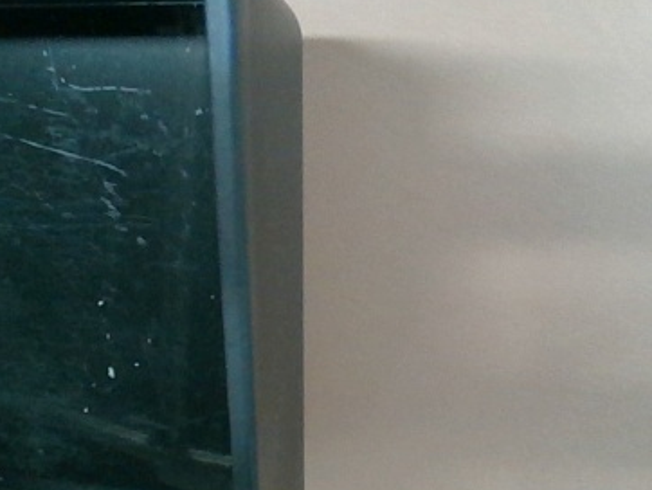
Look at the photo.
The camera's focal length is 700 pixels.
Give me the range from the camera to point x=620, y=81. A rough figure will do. 24 centimetres.
